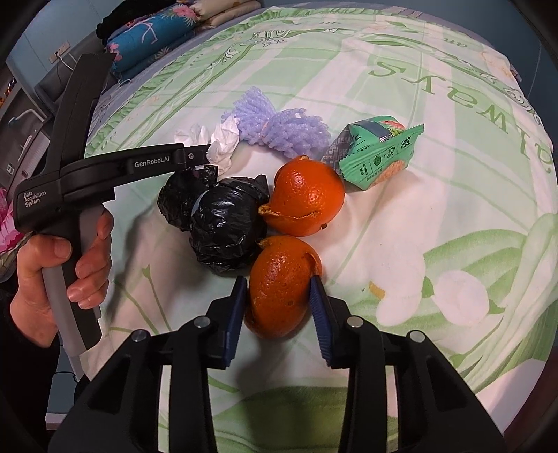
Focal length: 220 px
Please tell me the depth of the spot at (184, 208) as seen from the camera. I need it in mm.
The depth is 151 millimetres.
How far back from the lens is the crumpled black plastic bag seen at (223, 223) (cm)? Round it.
Looks like 13 centimetres.
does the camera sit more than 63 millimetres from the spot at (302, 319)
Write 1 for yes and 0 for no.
1
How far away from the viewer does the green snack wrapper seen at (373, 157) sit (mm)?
I'd say 118 millimetres.
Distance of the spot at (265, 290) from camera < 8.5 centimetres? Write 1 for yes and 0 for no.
0
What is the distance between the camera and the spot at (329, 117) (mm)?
Its depth is about 204 millimetres.
